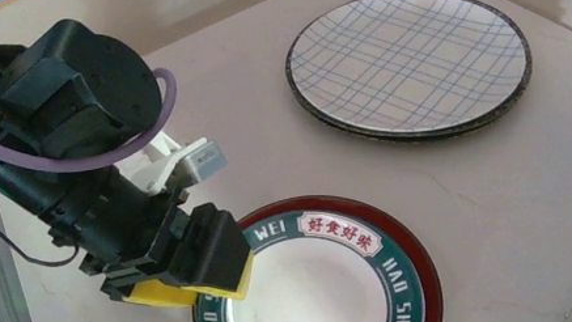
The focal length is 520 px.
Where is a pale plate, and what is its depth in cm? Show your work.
Position in the image: (401, 64)
Edge pixels: (287, 64), (530, 64)
Apparent size = 530 − 287 = 243 px
True size ≈ 26.2 cm
Distance = focal length × true size ÷ apparent size = 520 × 26.2 ÷ 243 = 56.1 cm
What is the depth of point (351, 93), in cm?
56.6
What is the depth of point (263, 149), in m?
0.580
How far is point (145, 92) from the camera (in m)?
0.282
